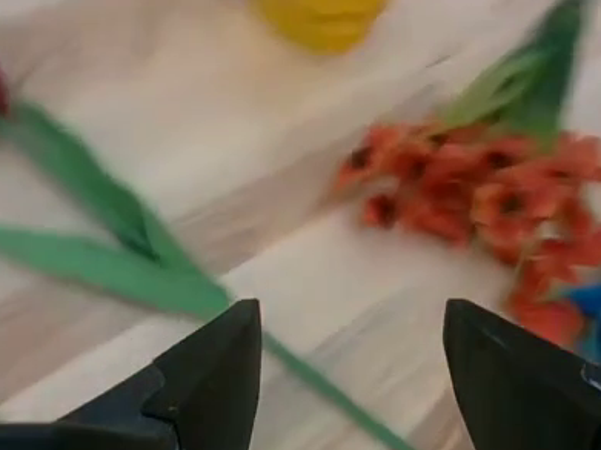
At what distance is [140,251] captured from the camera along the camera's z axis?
0.18 m

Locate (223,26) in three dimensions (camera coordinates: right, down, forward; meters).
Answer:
(-0.034, -0.087, 0.222)

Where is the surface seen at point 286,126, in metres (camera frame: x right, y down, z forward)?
(-0.006, -0.043, 0.219)

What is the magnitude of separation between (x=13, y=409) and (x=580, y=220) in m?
0.23

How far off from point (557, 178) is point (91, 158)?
0.624 feet

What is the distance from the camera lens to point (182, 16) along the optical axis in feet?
0.71

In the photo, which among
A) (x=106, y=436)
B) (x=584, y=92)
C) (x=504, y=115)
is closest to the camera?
(x=106, y=436)

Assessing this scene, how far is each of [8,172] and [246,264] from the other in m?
0.09

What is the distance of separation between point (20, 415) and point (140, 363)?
41mm

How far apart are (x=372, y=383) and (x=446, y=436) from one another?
0.04 metres

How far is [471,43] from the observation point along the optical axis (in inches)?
10.31

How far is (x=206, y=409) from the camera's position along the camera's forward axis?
67 millimetres

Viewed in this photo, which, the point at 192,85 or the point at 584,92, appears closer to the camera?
the point at 192,85

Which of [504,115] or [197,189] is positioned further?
[504,115]

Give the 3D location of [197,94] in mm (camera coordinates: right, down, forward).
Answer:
(-43, -55, 211)

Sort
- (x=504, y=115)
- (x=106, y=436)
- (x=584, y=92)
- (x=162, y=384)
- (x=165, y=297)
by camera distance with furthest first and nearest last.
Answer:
1. (x=584, y=92)
2. (x=504, y=115)
3. (x=165, y=297)
4. (x=162, y=384)
5. (x=106, y=436)

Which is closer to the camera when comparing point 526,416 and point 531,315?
point 526,416

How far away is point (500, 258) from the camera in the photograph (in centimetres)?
23.2

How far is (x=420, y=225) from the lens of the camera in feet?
0.73

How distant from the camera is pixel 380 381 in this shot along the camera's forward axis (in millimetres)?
203

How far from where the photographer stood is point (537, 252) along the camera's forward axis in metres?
0.21

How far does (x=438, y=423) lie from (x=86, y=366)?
0.14 metres

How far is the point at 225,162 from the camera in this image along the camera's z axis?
207mm
